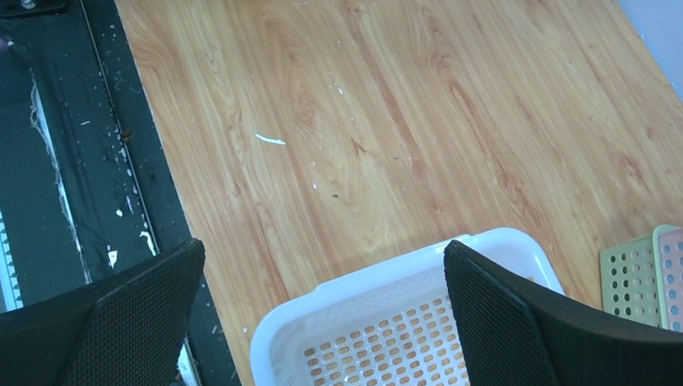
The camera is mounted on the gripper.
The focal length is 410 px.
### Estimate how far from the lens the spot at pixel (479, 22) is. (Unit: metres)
Somewhere near 0.564 m.

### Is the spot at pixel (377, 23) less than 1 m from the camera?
yes

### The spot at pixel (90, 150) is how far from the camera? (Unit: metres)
Somewhere near 0.408 m.

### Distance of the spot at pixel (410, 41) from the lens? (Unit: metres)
Roughly 0.530 m.

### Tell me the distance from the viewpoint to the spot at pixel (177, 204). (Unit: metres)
0.413 m from the camera.

